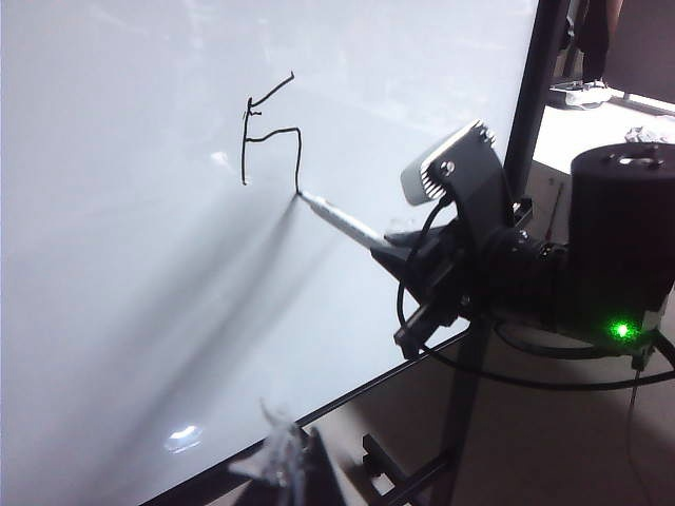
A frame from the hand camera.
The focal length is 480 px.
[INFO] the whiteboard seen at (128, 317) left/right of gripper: Left.
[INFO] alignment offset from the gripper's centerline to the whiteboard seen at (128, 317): Left 17.7 centimetres; down 16.4 centimetres.
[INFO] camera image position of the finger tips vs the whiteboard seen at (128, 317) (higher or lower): Lower.
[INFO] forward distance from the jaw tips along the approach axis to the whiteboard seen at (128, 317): 26.2 centimetres.
